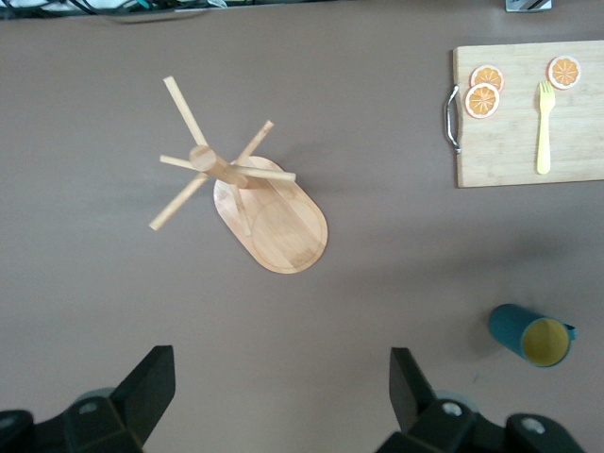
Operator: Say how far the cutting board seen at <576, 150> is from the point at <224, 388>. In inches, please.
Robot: around 29.4 in
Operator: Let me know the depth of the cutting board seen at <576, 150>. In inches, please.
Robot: around 25.1 in
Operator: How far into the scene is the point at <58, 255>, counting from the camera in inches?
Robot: around 24.1 in
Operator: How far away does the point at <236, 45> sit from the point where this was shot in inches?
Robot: around 24.1 in
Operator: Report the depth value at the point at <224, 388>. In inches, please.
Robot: around 25.2 in
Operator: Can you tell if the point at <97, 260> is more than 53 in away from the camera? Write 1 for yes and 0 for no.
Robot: 0
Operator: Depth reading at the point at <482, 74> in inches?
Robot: around 24.2 in
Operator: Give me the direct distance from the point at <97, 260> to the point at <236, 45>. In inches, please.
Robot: around 17.0 in
